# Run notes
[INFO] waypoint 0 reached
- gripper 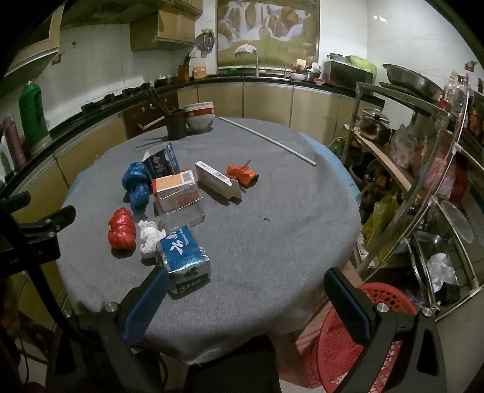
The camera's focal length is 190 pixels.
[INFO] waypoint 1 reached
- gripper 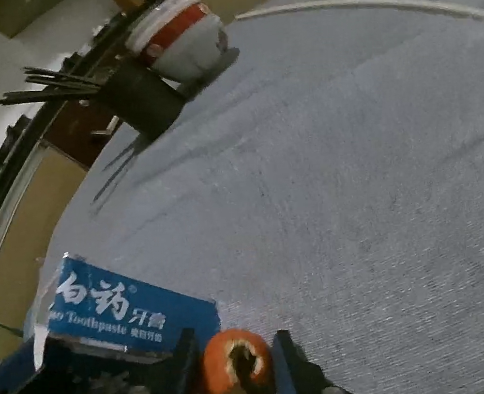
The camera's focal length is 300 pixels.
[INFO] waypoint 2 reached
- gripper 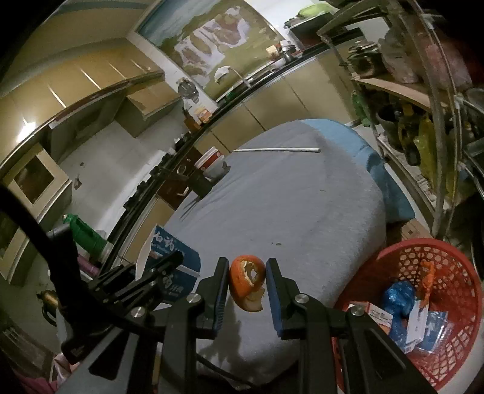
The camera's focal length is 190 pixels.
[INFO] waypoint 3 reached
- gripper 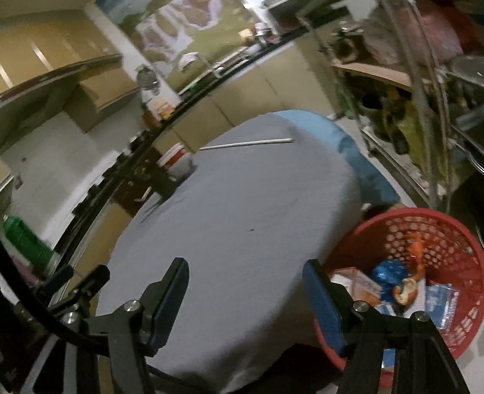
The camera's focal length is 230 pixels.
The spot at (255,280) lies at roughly 29 cm from the camera.
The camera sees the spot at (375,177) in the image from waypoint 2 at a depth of 26 cm.
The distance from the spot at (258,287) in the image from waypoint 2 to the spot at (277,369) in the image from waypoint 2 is 21 cm.
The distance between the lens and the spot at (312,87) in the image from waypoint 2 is 119 cm.
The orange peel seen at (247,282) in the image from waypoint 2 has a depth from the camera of 10 cm.
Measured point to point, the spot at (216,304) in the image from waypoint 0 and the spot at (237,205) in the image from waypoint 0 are 19 cm apart.
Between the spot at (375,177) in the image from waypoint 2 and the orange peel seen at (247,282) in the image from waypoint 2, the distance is 29 cm.
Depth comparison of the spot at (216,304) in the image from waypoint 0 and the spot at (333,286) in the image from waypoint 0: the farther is the spot at (216,304) in the image from waypoint 0.
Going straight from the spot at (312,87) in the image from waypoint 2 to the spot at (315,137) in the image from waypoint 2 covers 117 cm.
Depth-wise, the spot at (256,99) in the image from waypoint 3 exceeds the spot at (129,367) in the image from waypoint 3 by 154 cm.
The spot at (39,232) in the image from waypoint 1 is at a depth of 54 cm.
